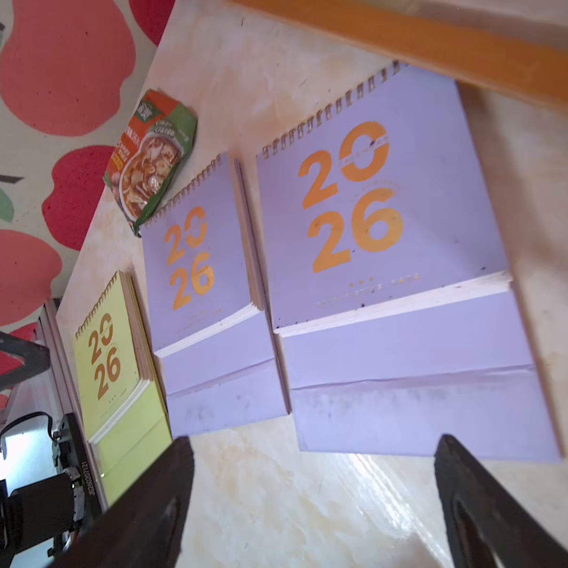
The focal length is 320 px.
> To get the tool pointing straight at the lavender calendars @ (386, 207), which way do I go and by how much?
Right: 46 millimeters, up: 34 millimeters
> Along the gripper's pointing direction, would the lavender calendars @ (386, 207) lie beyond a 200 millimeters advance?
Nope
